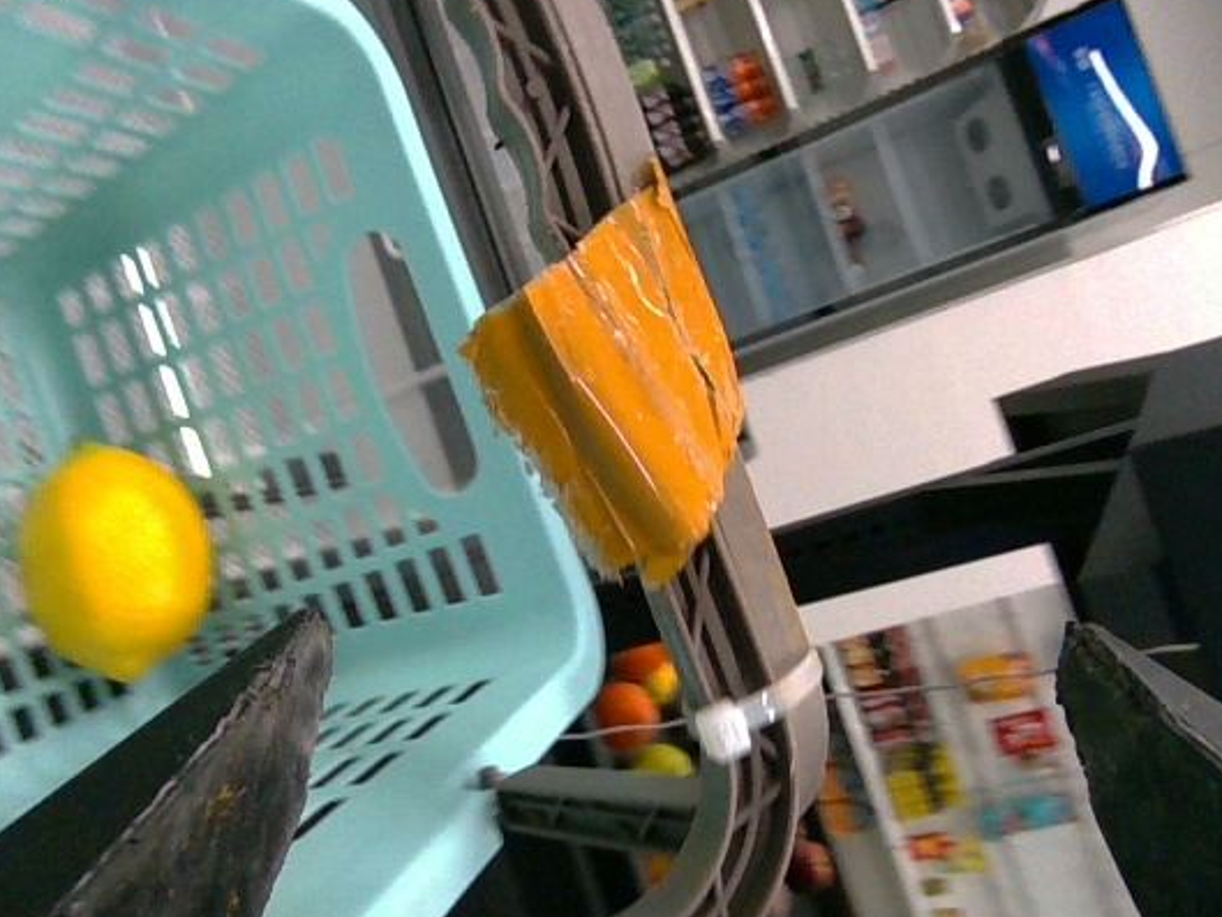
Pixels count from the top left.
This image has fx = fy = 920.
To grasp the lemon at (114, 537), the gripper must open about 7.8 centimetres.
